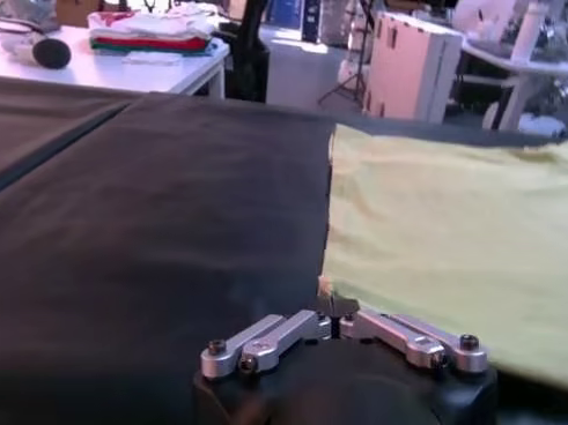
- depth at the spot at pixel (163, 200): 416 millimetres
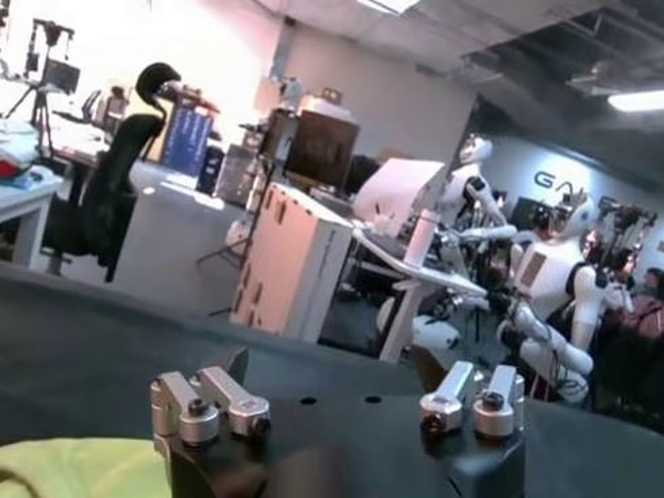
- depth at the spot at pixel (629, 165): 6670 millimetres
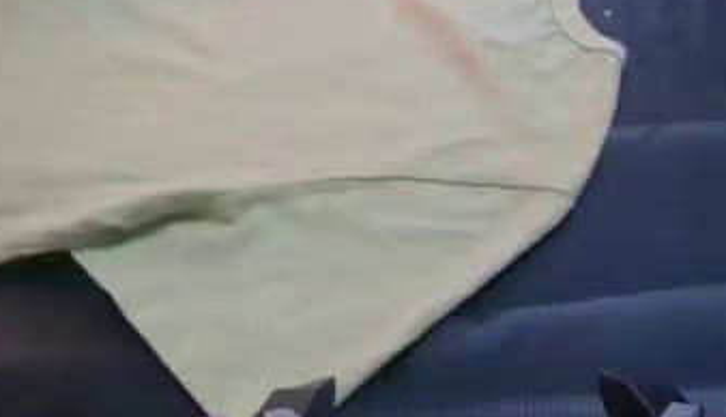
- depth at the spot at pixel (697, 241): 320 millimetres
